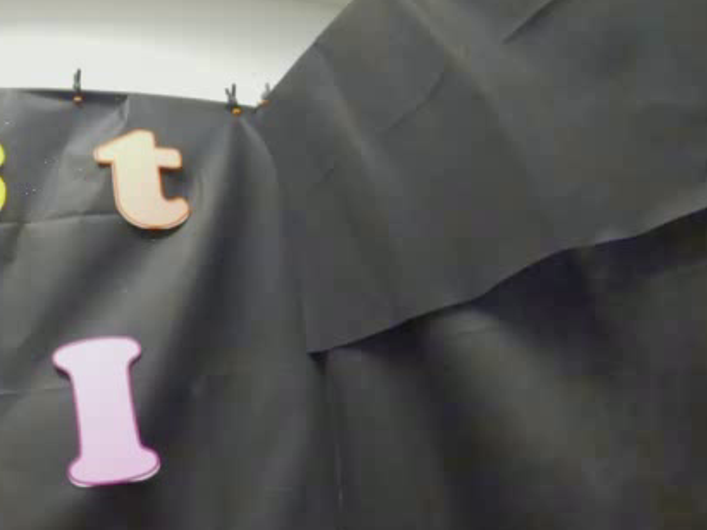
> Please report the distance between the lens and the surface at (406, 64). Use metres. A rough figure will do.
About 0.95 m.
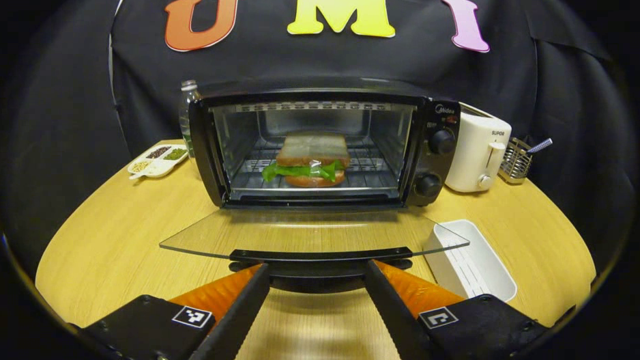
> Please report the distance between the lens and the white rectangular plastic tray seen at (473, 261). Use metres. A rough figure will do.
About 0.18 m.
